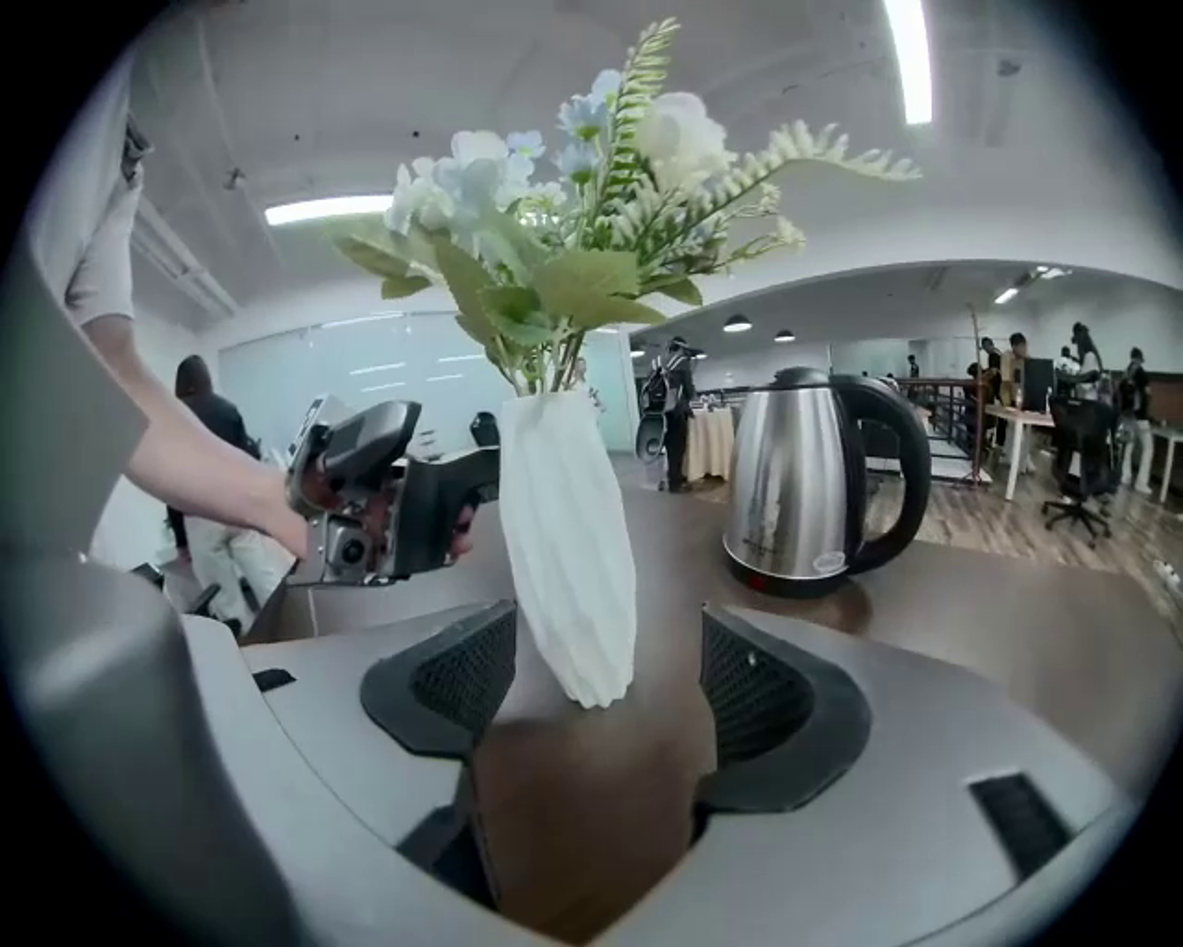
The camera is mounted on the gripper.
Set the gripper width for the white vase: how wide is it? Give it in cm. 6.1 cm
depth of the white vase
Give it in cm. 12.7 cm
